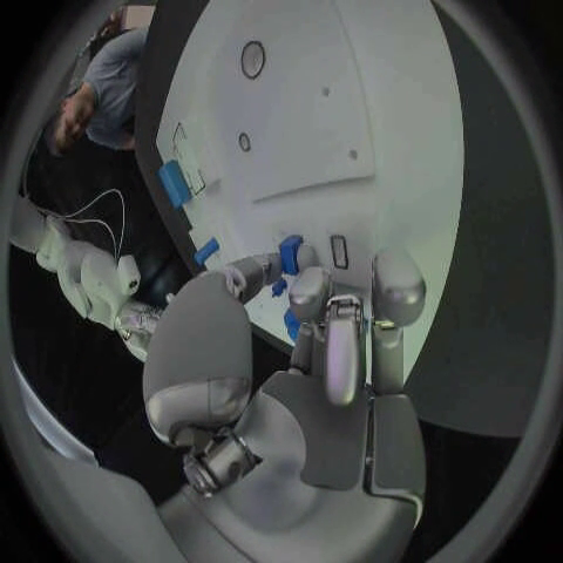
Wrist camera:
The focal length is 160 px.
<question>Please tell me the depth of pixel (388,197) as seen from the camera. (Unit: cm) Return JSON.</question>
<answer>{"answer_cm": 7.8}</answer>
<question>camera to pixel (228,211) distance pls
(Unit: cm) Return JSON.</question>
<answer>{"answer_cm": 18.1}</answer>
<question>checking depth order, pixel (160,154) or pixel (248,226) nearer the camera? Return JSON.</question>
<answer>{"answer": "pixel (248,226)"}</answer>
